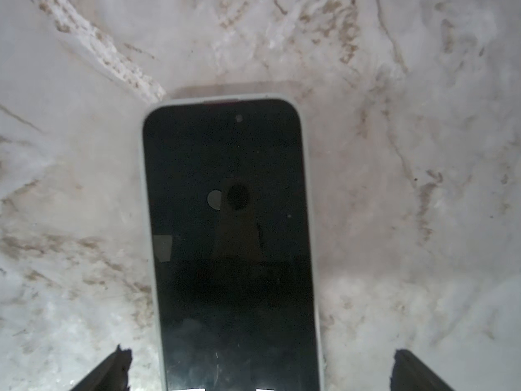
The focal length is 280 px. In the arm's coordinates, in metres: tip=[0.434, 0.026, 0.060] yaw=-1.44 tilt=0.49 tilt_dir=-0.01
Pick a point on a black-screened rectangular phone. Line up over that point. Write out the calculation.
Black-screened rectangular phone: pixel (231, 262)
Spot straight below the gripper: (252, 324)
Gap right in the image ≈ -0.009 m
Gap up in the image ≈ 0.027 m
Image right, in the arm's axes = (cos(yaw), sin(yaw)) = (cos(-1.44), sin(-1.44)) = (0.130, -0.991)
Image up, in the arm's axes = (-sin(yaw), cos(yaw)) = (0.991, 0.130)
Move = gap right × image right + gap up × image up = -0.009 × (0.130, -0.991) + 0.027 × (0.991, 0.130) = (0.026, 0.012) m
Target = tip + move = (0.434, 0.026) + (0.026, 0.012) = (0.460, 0.038) m
Length of the move = √(0.026² + 0.012²) = 0.029 m
Already lined up (within 0.02 m)? 0.029 ≥ 0.02, so no
